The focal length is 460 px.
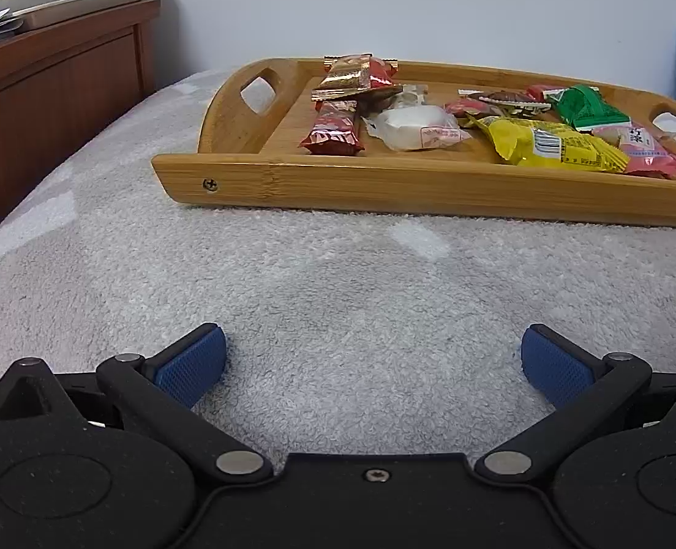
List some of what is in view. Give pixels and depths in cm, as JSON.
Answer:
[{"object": "wooden dresser", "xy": [11, 92], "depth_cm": 29.1}]

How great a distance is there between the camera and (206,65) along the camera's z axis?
628mm

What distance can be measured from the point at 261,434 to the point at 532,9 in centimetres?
65.9

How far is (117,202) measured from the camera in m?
0.257

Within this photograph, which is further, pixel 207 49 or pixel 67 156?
pixel 207 49

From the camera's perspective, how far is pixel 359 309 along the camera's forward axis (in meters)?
0.174

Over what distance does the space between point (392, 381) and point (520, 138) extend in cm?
15.9

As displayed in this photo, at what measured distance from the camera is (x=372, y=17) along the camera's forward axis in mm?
570

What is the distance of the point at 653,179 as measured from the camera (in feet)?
0.642

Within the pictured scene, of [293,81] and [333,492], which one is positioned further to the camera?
[293,81]

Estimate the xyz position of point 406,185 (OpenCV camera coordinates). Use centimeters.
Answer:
(3.2, -4.1, 21.0)

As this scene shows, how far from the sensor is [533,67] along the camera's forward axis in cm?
59.0

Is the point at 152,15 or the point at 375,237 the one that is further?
the point at 152,15

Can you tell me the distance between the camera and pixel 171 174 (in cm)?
21.9

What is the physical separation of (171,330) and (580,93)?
12.59 inches

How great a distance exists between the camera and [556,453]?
63mm

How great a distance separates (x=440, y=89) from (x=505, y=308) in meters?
0.281

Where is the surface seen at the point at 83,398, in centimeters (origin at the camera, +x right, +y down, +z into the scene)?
(-6.0, 3.0, 9.3)
